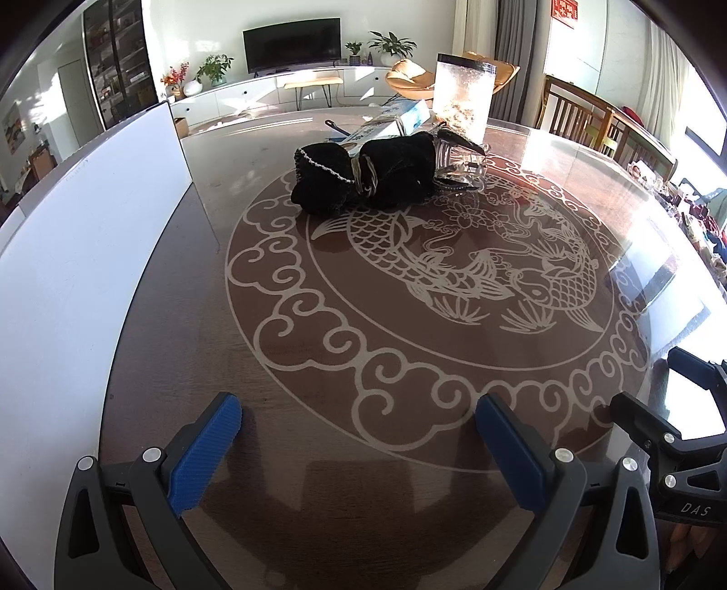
Say how far the surface at (347, 354) is from the table at (317, 454).
[a] 47 cm [b] 10 cm [c] 5 cm [d] 22 cm
[c]
Please report the distance between the lens and the table at (317, 454).
[a] 10 cm [b] 20 cm
[a]
What's the 3D distance the box at (390, 124) to the surface at (556, 259)?
[a] 6 cm [b] 10 cm [c] 18 cm [d] 31 cm
[c]
Tell me the distance from the camera to the surface at (377, 259).
[a] 17 cm [b] 5 cm [c] 9 cm
[a]
